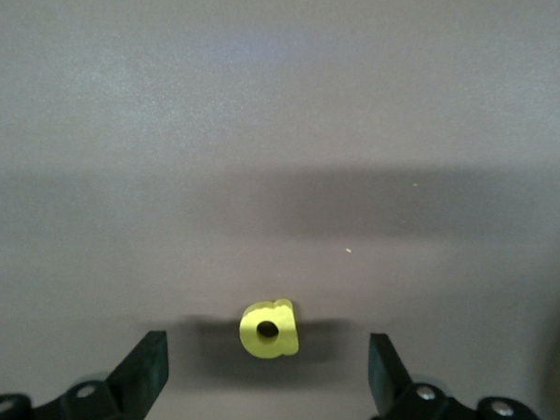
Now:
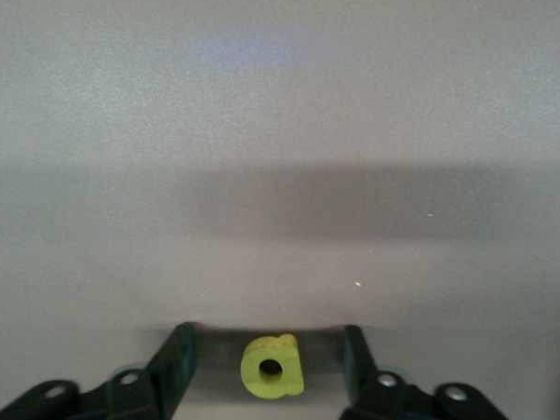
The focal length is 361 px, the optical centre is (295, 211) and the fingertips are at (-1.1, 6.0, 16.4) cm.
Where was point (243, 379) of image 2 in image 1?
[241, 339]
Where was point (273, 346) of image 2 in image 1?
[270, 308]
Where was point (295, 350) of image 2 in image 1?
[290, 312]
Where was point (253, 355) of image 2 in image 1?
[251, 316]
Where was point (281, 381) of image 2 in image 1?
[277, 341]
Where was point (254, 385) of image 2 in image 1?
[252, 345]
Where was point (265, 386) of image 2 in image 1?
[262, 346]
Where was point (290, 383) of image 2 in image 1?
[286, 343]
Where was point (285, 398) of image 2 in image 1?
[281, 358]
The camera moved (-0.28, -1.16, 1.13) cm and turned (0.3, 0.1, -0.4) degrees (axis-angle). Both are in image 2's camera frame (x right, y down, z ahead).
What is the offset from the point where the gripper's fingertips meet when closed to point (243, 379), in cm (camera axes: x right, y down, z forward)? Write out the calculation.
In image 1: (241, 339)
Lens distortion: small
Without the rotation = (241, 339) rotated by (-0.3, -0.1, 0.4) degrees = (239, 341)
Shift in y = 341 − 379 = -38 px
Pixels from centre = 341 − 211 = 130 px
Depth = (focal length × move down − pixels from centre × move ahead) / shift = (361 × (-1.16) − 130 × 1.13) / (-38) = (-418.76 − 146.9) / (-38) = -565.66 / (-38) = 14.9 cm
Right of the camera = (x − centre x) × depth / focal length = (243 − 295) × 14.9 / 361 = -2.1 cm
Down from the camera = (y − centre y) × depth / focal length = (379 − 211) × 14.9 / 361 = 6.9 cm
Offset = (right, down, depth) − fingertips = (-2.1, 6.9, 14.9) − (-1.1, 6.0, 16.4) = (-1.0, 0.9, -1.5) cm
Would closing now pinch that exact spot? yes
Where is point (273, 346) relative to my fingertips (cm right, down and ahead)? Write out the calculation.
In image 1: (270, 308)
Lens distortion: small
Without the rotation = (270, 308) rotated by (-0.3, -0.1, 0.4) degrees = (269, 310)
Shift in y = 310 − 346 = -36 px
Pixels from centre = 310 − 211 = 99 px
Depth = (focal length × move down − pixels from centre × move ahead) / shift = (361 × (-1.16) − 99 × 1.13) / (-36) = (-418.76 − 111.87) / (-36) = -530.63 / (-36) = 14.7 cm
Right of the camera = (x − centre x) × depth / focal length = (273 − 295) × 14.7 / 361 = -0.9 cm
Down from the camera = (y − centre y) × depth / focal length = (346 − 211) × 14.7 / 361 = 5.5 cm
Offset = (right, down, depth) − fingertips = (-0.9, 5.5, 14.7) − (-1.1, 6.0, 16.4) = (0.2, -0.5, -1.7) cm
Would closing now pinch that exact spot? yes
